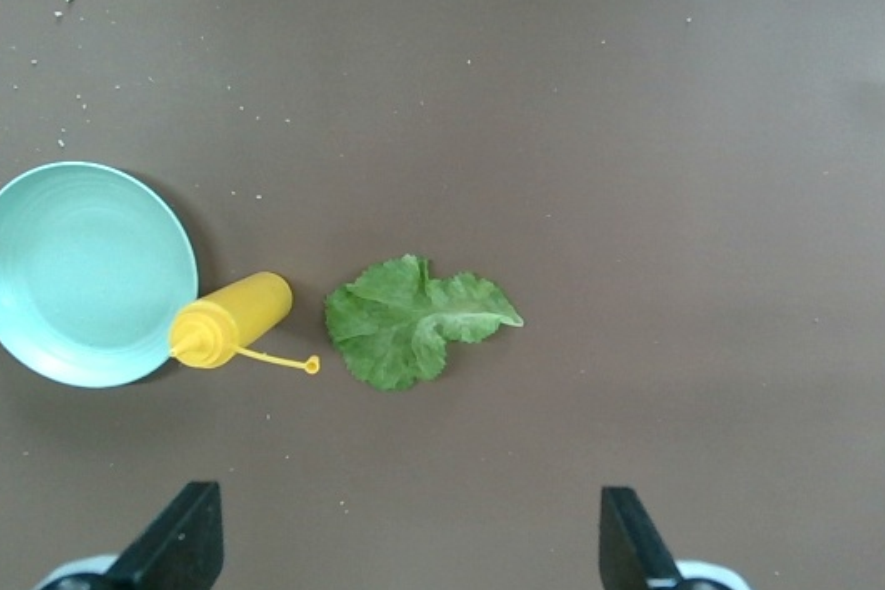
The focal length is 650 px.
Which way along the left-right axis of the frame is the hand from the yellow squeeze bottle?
right
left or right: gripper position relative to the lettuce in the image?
right
